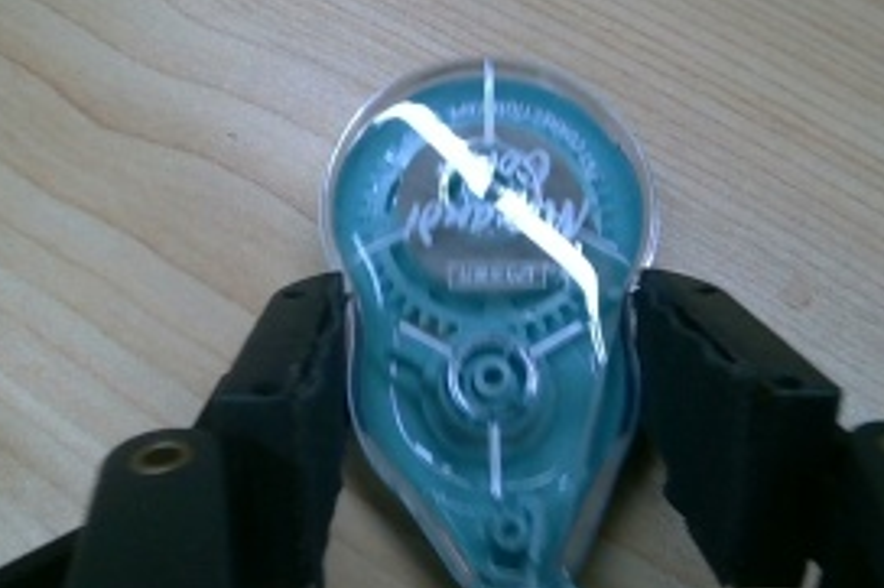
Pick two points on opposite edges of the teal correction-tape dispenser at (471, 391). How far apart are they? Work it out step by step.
Actual span ~ 6.5 cm
Endpoints: (452, 571), (506, 67)
Apparent span = sqrt((506 - 452)**2 + (571 - 67)**2) = 507 px
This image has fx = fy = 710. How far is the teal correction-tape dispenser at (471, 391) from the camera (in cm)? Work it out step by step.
Distance = focal length * actual span / apparent span = 710 * 6.5 / 507 = 9.1 cm
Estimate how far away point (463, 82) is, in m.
0.10
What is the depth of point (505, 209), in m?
0.09
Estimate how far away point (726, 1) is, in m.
0.14
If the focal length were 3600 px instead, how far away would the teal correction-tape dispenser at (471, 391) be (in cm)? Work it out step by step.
Distance = focal length * actual span / apparent span = 3600 * 6.5 / 507 = 46.2 cm
